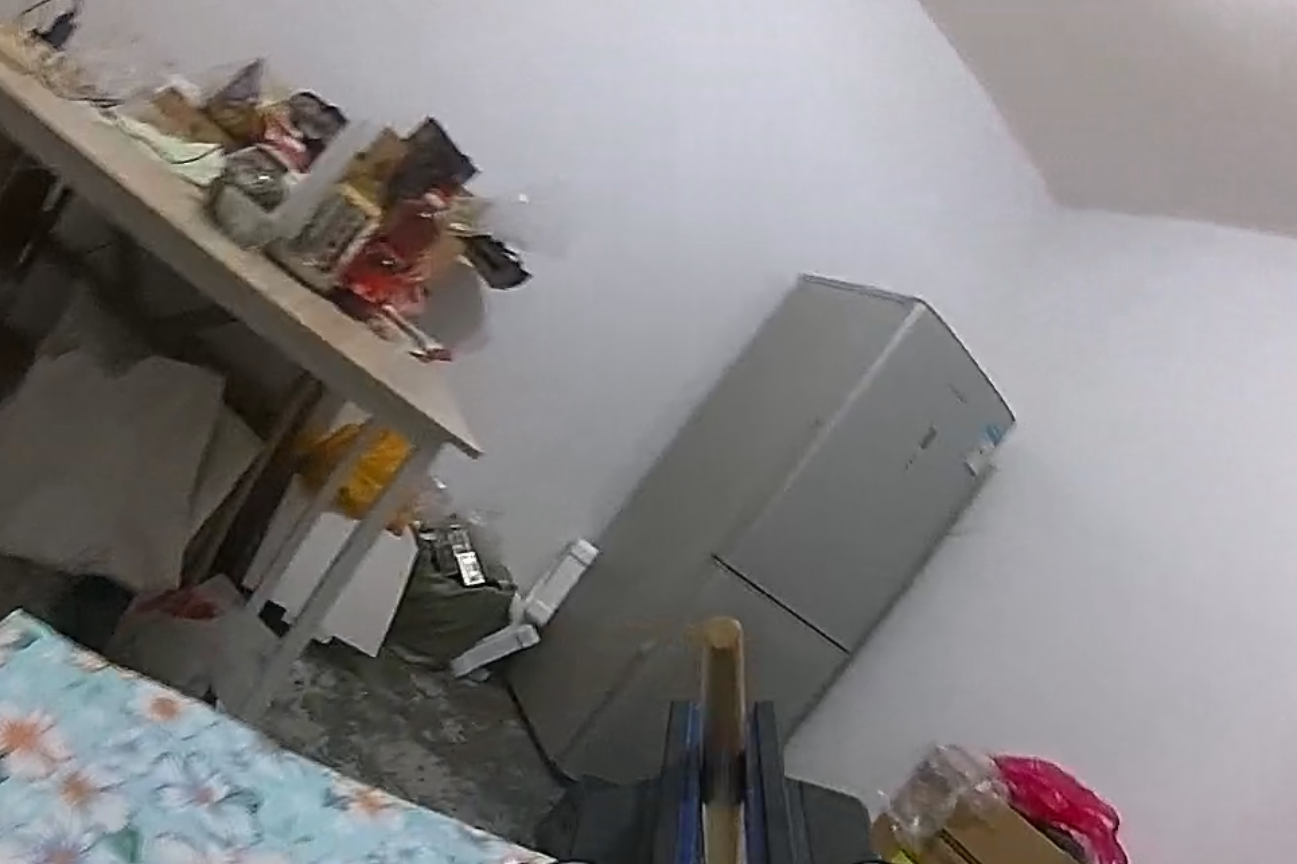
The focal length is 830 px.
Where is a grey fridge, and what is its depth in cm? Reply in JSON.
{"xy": [798, 502], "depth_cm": 216.5}
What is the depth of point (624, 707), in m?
2.14
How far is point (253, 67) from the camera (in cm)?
146.1
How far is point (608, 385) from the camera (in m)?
2.47
